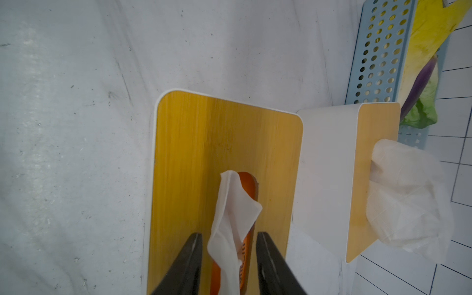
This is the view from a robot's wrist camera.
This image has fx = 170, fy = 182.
Before grasping the white tissue sheet at [408, 213], should you move the gripper right? (yes/no) Yes.
